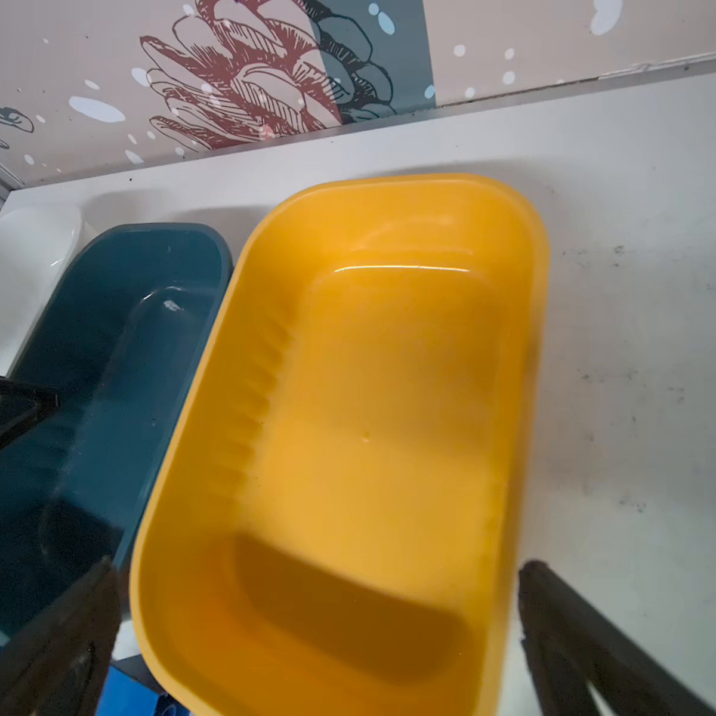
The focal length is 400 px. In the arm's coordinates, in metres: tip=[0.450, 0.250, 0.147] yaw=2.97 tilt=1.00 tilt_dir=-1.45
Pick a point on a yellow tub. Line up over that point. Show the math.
Yellow tub: pixel (324, 565)
Spot straight below the gripper: (418, 576)
Offset right in the image ≈ -0.049 m
Offset up in the image ≈ 0.005 m
Image right, in the arm's axes = (cos(yaw), sin(yaw)) = (cos(2.97), sin(2.97)) = (-0.985, 0.171)
Image up, in the arm's axes = (-sin(yaw), cos(yaw)) = (-0.171, -0.985)
Move = offset right · image right + offset up · image up = -0.049 · (-0.985, 0.171) + 0.005 · (-0.171, -0.985) = (0.047, -0.013) m
Target = tip + move = (0.450, 0.250) + (0.047, -0.013) = (0.497, 0.237) m
Distance to move = √(0.047² + (-0.013)²) = 0.049 m
Lined up to begin with (within 0.02 m)? 0.049 ≥ 0.02, so no
